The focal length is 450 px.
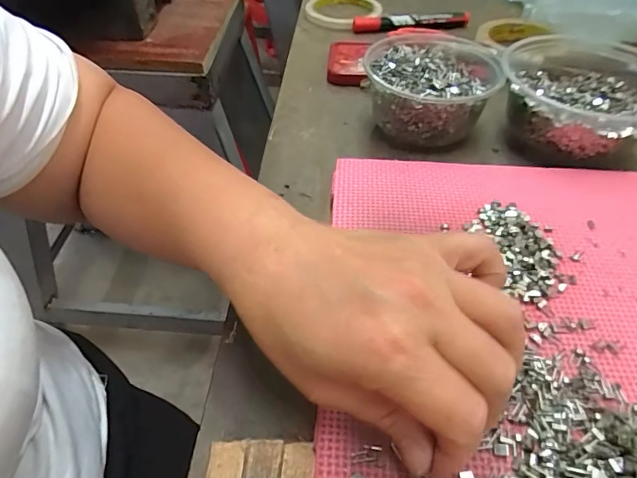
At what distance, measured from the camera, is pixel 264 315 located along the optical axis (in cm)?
18.4

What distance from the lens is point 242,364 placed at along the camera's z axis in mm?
259

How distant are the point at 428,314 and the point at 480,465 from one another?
9.5 cm

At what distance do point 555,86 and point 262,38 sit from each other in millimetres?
1729

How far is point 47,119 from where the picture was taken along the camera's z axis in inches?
9.93

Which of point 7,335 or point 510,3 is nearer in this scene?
point 7,335

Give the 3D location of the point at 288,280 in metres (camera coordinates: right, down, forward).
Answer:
(-0.012, 0.017, 0.180)

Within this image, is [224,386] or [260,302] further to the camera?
[224,386]

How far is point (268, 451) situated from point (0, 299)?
0.145 m

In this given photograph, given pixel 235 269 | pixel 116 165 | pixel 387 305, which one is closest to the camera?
pixel 387 305

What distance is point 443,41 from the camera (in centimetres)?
43.3

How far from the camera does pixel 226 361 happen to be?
0.258m

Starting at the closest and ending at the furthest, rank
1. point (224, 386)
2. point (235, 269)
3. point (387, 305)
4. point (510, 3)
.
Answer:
point (387, 305) < point (235, 269) < point (224, 386) < point (510, 3)

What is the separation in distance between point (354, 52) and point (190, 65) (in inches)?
9.02

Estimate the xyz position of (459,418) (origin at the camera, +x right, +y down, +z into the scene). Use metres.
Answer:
(0.050, 0.064, 0.159)

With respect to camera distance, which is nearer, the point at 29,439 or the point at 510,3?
the point at 29,439

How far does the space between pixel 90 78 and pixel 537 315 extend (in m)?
0.320

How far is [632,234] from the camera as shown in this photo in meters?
0.310

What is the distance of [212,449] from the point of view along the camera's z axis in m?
0.222

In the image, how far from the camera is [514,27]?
1.746ft

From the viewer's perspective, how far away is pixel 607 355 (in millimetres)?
246

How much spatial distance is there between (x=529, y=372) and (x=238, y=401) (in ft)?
0.506

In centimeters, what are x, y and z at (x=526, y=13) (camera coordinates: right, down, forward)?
(24.9, -26.9, 55.5)
